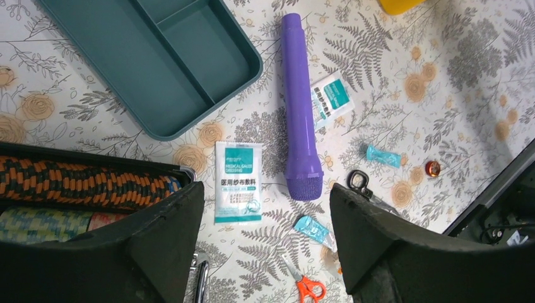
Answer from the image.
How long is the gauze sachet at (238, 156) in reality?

9.9 centimeters

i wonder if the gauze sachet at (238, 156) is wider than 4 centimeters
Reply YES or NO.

YES

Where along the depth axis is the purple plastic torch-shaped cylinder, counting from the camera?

32.6 centimeters

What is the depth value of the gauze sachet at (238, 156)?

33.9 centimeters

